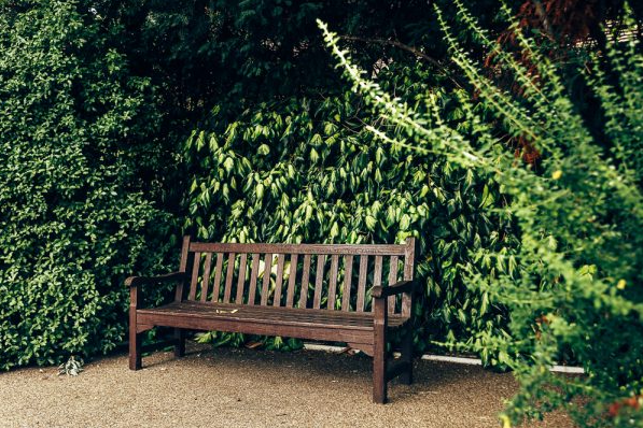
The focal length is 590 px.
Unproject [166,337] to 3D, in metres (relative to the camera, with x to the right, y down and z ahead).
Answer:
(-1.49, 1.19, 5.73)

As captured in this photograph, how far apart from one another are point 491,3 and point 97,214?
11.8 feet

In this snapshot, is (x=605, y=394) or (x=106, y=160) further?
(x=106, y=160)

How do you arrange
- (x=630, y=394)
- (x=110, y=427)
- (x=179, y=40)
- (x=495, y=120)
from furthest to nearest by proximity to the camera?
(x=179, y=40), (x=495, y=120), (x=110, y=427), (x=630, y=394)

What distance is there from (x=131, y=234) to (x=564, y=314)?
3.89m

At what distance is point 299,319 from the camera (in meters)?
4.14

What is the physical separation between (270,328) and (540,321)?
2039mm

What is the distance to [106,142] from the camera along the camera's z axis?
5.08 m

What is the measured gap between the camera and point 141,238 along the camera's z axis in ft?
17.1

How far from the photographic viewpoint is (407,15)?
5094 millimetres

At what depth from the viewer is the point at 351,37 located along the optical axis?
4895mm

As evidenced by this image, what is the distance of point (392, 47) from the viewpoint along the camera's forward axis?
515 cm

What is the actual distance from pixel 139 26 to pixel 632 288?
5.04m

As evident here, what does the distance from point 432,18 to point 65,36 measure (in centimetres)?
305

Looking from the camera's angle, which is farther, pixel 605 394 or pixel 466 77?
pixel 466 77

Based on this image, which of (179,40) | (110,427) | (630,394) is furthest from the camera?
(179,40)

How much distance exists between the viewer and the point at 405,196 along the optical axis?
4.70 metres

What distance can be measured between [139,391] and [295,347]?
154 centimetres

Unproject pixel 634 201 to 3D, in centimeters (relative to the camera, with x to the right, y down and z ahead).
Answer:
(110, -4, 208)

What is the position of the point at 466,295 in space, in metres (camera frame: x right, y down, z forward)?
(1.16, 0.65, 4.74)

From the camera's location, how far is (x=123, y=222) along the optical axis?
201 inches

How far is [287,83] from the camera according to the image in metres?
5.32

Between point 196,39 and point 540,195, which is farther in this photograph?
point 196,39
